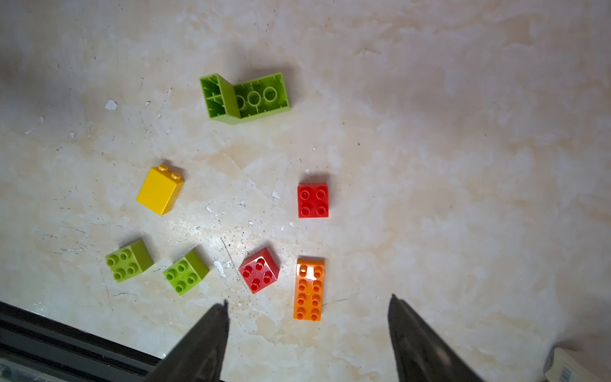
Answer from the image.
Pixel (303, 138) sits 249 mm from the camera.
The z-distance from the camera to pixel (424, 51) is 231 mm.
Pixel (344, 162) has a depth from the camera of 252 mm.
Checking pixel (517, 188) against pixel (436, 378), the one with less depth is pixel (436, 378).
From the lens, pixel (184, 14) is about 233 mm away.
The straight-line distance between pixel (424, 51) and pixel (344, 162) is 132 mm.
